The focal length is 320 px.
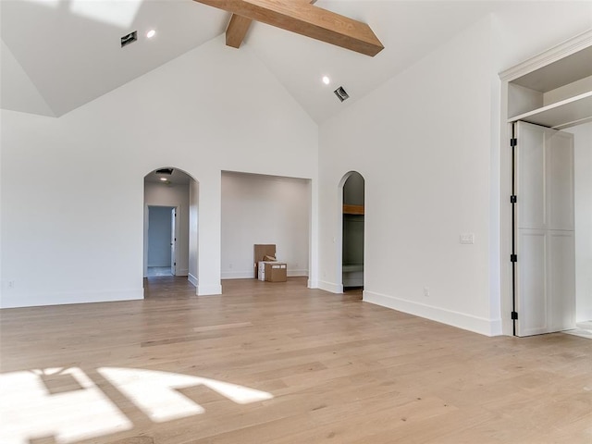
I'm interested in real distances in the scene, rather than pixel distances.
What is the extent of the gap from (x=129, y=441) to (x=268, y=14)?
448 cm

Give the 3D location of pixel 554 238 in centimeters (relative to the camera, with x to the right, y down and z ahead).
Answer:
(318, 20, 395)

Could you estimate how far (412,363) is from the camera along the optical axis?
9.16 ft

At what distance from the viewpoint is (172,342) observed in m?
3.32

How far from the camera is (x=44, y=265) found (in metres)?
5.03

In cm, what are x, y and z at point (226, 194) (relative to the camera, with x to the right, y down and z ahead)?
(-188, -74, 867)

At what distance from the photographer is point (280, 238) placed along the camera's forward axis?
9.28 meters

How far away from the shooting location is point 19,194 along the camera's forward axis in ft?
16.1

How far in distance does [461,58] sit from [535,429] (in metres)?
3.98

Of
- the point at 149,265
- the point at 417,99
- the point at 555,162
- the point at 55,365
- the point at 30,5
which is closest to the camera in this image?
the point at 55,365

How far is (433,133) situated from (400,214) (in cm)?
124

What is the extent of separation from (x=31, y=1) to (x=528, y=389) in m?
5.71

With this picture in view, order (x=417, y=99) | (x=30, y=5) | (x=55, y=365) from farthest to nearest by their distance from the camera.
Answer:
(x=417, y=99), (x=30, y=5), (x=55, y=365)

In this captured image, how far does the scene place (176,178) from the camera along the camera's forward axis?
867cm

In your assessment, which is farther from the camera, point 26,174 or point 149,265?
point 149,265

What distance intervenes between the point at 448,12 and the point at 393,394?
423cm

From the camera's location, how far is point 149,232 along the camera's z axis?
13922 mm

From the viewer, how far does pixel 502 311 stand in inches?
146

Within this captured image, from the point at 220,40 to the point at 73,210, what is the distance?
13.5 ft

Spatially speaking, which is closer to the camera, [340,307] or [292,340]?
[292,340]

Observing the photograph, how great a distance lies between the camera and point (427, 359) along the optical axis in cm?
290

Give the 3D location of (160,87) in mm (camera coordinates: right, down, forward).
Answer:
(-2448, -2431, 5805)

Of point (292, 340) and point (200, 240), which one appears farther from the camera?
point (200, 240)
